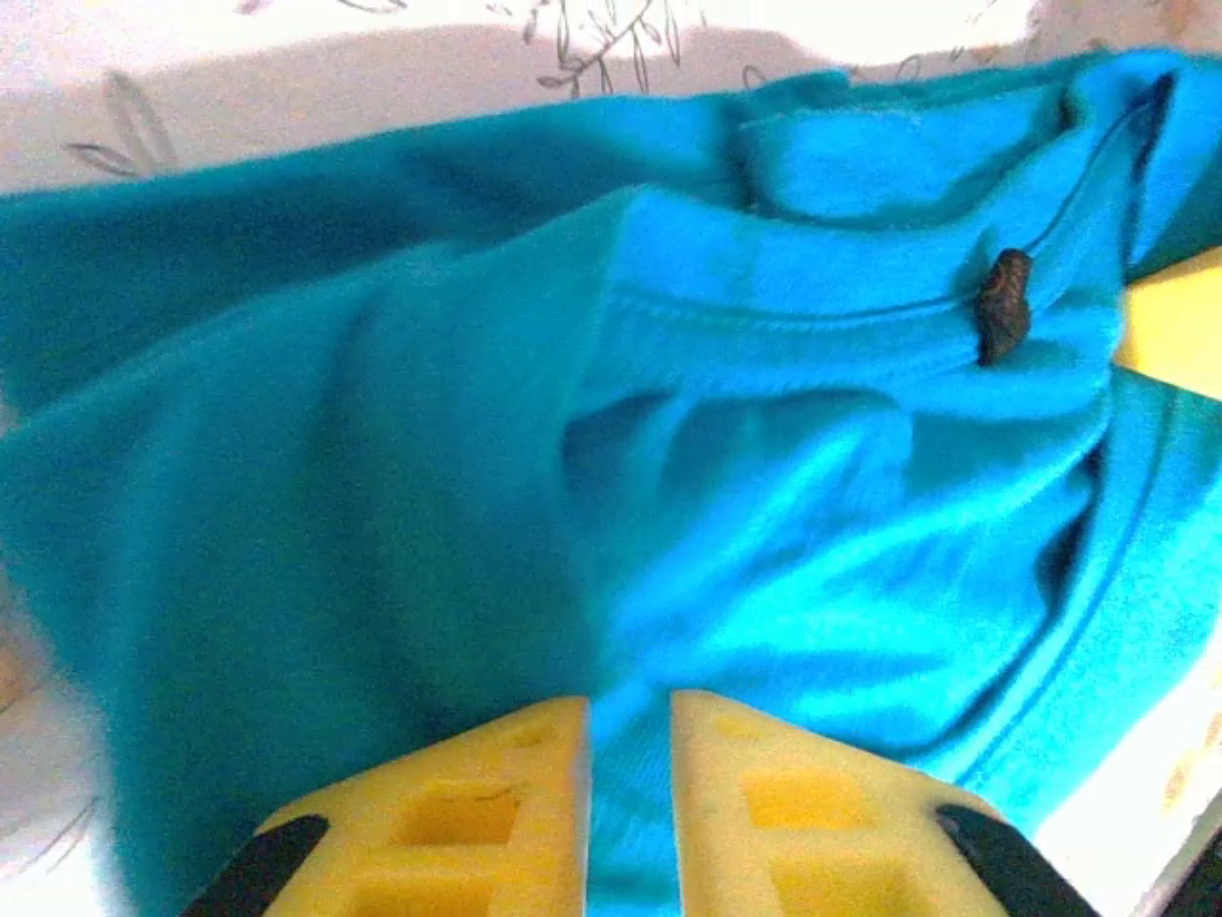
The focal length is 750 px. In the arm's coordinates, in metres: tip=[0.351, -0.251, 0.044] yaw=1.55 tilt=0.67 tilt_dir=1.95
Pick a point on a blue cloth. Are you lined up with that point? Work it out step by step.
Blue cloth: at (426, 430)
Where the gripper would land, going straight down: (591, 701)
Gap right in the picture ≈ -0.019 m
Gap up in the picture ≈ 0.039 m
Picture right, in the arm's axes = (cos(yaw), sin(yaw)) = (cos(1.55), sin(1.55)) = (0.021, 1.000)
Picture up, in the arm's axes = (-sin(yaw), cos(yaw)) = (-1.000, 0.021)
Move = gap right × picture right + gap up × picture up = -0.019 × (0.021, 1.000) + 0.039 × (-1.000, 0.021) = (-0.039, -0.018) m
New position = tip + move = (0.351, -0.251) + (-0.039, -0.018) = (0.312, -0.269) m
Length of the move = √((-0.039)² + (-0.018)²) = 0.043 m
Lined up (within 0.02 m)? 0.043 ≥ 0.02, so no
